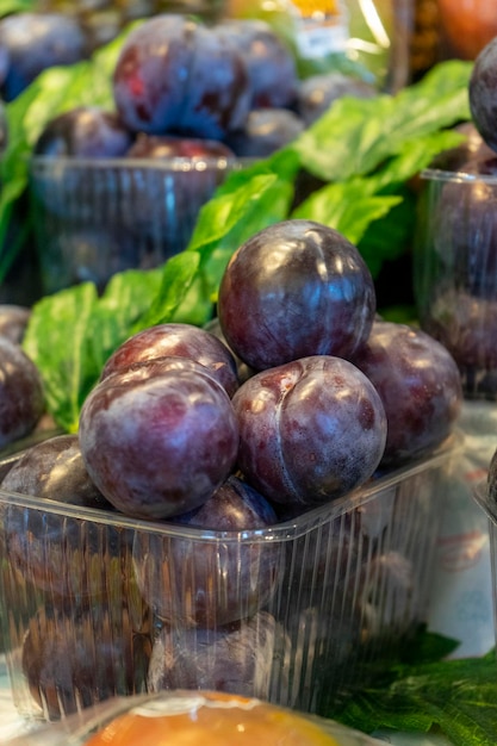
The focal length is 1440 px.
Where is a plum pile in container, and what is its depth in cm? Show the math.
Pixel: (156, 144)
Edge pixels: (39, 261), (271, 30)
Size in pixels = √((271 - 39)² + (261 - 30)²) = 327 px
Actual size ≈ 17.1 cm
Distance = focal length · actual size / size in pixels = 1440 · 17.1 / 327 = 75.3 cm
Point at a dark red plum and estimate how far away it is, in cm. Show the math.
Pixel: (159, 437)
Edge pixels: (93, 480), (227, 395)
Size in pixels = √((227 - 93)² + (480 - 395)²) = 159 px
Actual size ≈ 5.1 cm
Distance = focal length · actual size / size in pixels = 1440 · 5.1 / 159 = 46.2 cm
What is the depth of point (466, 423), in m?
0.62
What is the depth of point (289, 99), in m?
0.82
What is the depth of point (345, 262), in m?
0.52
